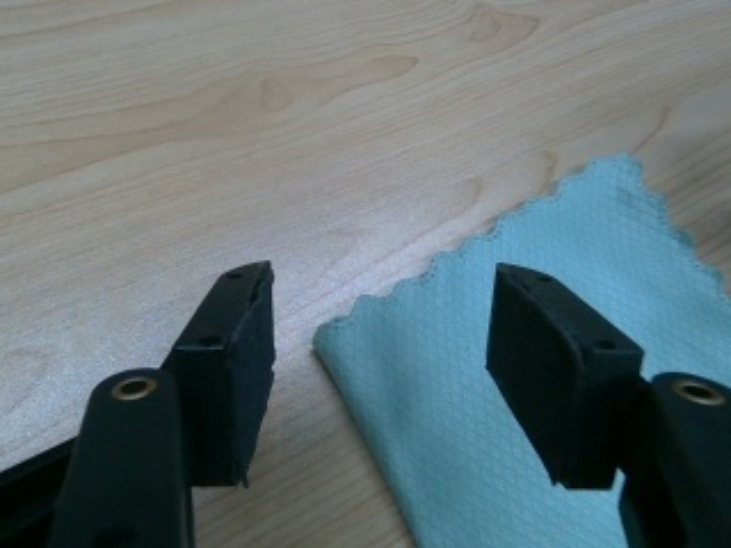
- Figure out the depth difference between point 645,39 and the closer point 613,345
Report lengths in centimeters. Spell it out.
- Fifteen centimetres
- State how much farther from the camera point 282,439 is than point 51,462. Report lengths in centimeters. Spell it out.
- Five centimetres
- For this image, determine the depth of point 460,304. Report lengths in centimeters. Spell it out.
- Fourteen centimetres
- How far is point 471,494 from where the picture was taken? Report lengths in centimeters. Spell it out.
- Twelve centimetres
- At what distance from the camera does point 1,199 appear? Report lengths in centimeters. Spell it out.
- Thirteen centimetres
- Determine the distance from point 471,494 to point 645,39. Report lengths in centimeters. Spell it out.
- Twenty-one centimetres
